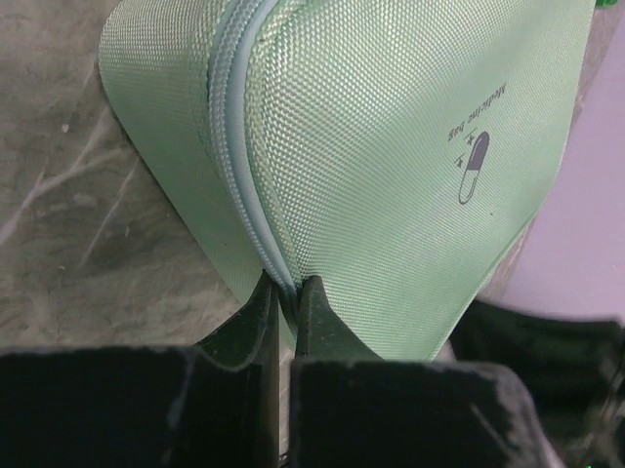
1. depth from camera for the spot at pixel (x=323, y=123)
about 11.5 centimeters
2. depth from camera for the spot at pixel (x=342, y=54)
about 11.1 centimeters
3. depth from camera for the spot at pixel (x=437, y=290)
about 22.0 centimeters
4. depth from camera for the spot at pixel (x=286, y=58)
about 9.9 centimeters
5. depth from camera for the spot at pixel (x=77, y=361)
about 3.4 centimeters
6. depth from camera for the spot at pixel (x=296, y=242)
about 12.5 centimeters
